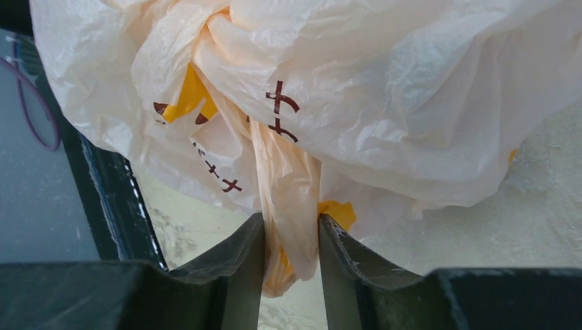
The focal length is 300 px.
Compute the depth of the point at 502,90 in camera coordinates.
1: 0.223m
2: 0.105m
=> 2
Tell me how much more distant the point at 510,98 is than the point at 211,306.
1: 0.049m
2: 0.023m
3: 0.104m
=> 1
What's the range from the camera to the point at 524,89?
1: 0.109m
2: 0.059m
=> 1
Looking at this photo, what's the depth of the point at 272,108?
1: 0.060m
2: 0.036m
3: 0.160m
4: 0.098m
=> 4
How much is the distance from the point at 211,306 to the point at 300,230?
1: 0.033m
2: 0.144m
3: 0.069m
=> 3
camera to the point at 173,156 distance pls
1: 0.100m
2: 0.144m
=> 2
